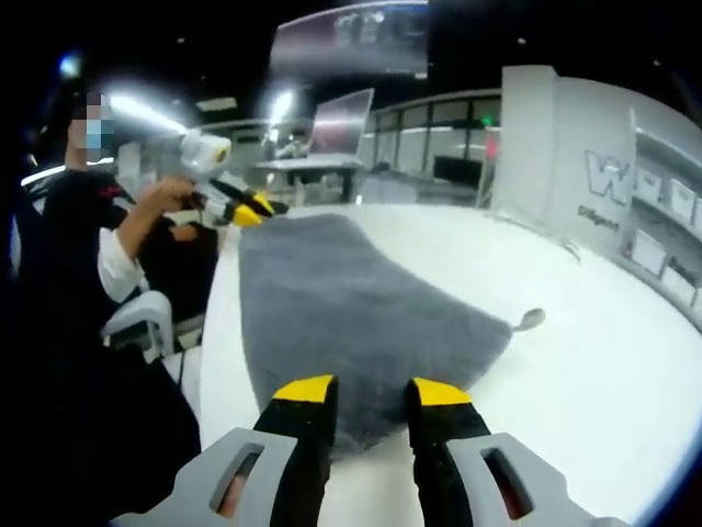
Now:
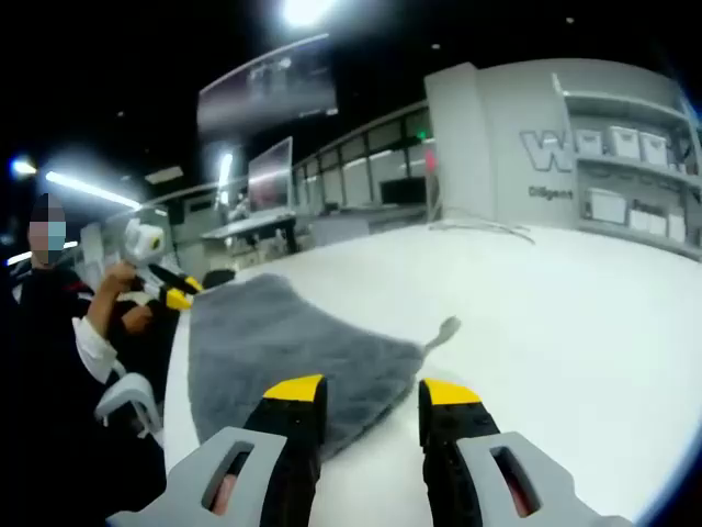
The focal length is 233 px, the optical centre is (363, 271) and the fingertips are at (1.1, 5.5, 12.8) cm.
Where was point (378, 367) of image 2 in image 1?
[473, 335]
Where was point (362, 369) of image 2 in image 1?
[456, 334]
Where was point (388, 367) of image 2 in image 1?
[483, 338]
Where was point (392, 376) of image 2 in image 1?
[486, 347]
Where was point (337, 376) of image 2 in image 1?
[431, 335]
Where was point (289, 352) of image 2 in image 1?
[373, 301]
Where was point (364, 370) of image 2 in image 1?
[458, 335]
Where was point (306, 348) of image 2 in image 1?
[391, 300]
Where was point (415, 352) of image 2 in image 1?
[506, 331]
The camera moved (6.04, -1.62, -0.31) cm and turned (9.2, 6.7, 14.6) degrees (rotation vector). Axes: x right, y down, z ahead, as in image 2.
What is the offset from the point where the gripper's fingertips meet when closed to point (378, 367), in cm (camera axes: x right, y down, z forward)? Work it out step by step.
In image 1: (473, 335)
Lens distortion: too large to triangulate
Depth by eye ≈ 15.0 cm
Right of the camera ≈ 1.0 cm
Down from the camera ≈ 6.5 cm
Offset = (right, down, depth) − fingertips = (1.0, 6.5, 15.0) − (1.1, 5.5, 12.8) = (-0.1, 1.0, 2.2) cm
Between the fingers? no
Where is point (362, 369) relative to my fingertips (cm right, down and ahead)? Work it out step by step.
In image 1: (456, 334)
Lens distortion: too large to triangulate
Depth by eye ≈ 15.1 cm
Right of the camera ≈ -0.1 cm
Down from the camera ≈ 6.7 cm
Offset = (right, down, depth) − fingertips = (-0.1, 6.7, 15.1) − (1.1, 5.5, 12.8) = (-1.2, 1.2, 2.3) cm
Between the fingers? no
